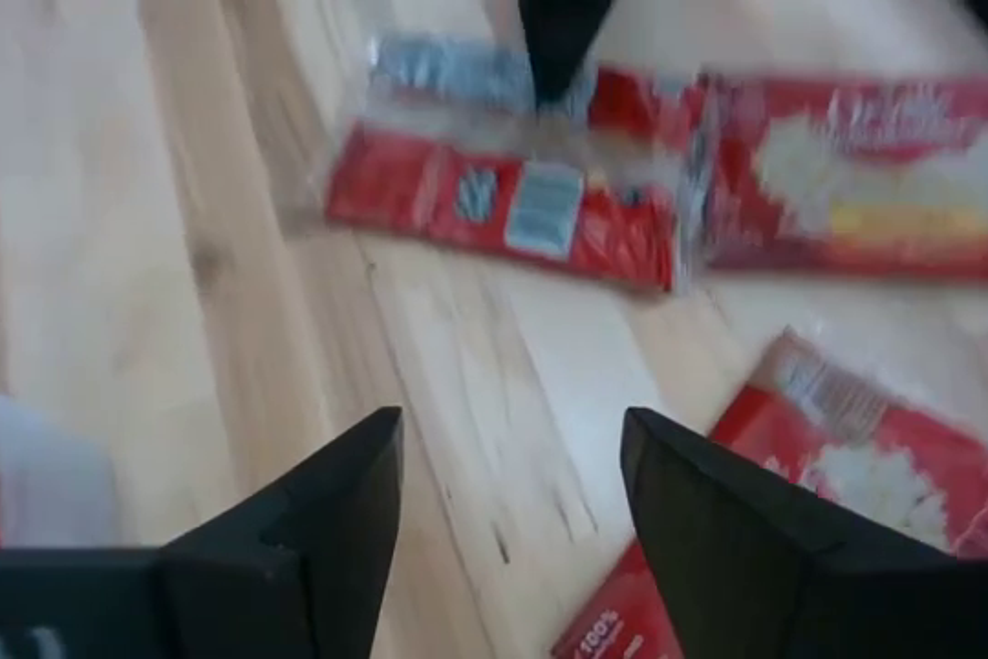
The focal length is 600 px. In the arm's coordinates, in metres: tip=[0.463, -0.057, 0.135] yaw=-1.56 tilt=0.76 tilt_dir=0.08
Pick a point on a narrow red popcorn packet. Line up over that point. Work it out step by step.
Narrow red popcorn packet: at (877, 171)
Going straight down, the gripper lands at: (509, 513)
Gap right in the image ≈ 0.170 m
Gap up in the image ≈ 0.145 m
Image right, in the arm's axes = (cos(yaw), sin(yaw)) = (cos(-1.56), sin(-1.56)) = (0.011, -1.000)
Image up, in the arm's axes = (-sin(yaw), cos(yaw)) = (1.000, 0.011)
Move = gap right × image right + gap up × image up = 0.170 × (0.011, -1.000) + 0.145 × (1.000, 0.011) = (0.147, -0.168) m
Goal = tip + move = (0.463, -0.057) + (0.147, -0.168) = (0.610, -0.225) m
Length of the move = √(0.147² + (-0.168)²) = 0.223 m
Lined up to begin with (within 0.02 m)? 0.223 ≥ 0.02, so no
